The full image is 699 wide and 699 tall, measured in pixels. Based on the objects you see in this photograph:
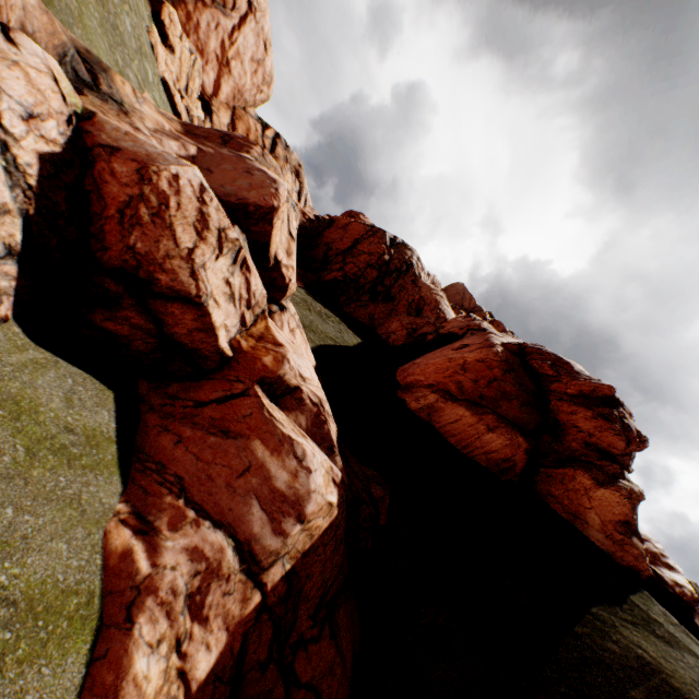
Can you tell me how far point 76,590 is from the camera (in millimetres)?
5680

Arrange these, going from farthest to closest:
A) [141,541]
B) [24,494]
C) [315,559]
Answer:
[315,559]
[141,541]
[24,494]

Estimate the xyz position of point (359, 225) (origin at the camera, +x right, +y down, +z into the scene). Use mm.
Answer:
(1151, -13755, 38781)

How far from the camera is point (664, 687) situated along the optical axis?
975 centimetres

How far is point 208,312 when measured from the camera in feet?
31.9

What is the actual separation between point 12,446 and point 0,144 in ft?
18.6

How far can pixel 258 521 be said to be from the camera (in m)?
8.03

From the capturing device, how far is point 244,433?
9.23 meters

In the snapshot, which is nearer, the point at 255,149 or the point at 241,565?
the point at 241,565

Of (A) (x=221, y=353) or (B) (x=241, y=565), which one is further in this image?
(A) (x=221, y=353)

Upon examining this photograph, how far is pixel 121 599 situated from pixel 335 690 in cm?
569

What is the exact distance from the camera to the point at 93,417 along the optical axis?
7.77 metres

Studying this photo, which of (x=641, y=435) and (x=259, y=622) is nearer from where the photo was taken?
(x=259, y=622)

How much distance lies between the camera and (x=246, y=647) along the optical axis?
705cm

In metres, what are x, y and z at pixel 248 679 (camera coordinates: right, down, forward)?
(-2.01, 6.58, 6.96)

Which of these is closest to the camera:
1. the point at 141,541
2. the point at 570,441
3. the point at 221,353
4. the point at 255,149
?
the point at 141,541

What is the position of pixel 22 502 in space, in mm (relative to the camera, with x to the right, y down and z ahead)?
(-5341, 2506, 5707)

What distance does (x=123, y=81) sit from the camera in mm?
12219

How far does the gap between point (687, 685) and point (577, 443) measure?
9512 millimetres

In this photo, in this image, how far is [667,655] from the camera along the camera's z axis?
1088cm

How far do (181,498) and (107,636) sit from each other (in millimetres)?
2436

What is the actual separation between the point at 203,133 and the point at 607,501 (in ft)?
79.0

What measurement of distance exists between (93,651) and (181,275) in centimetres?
763
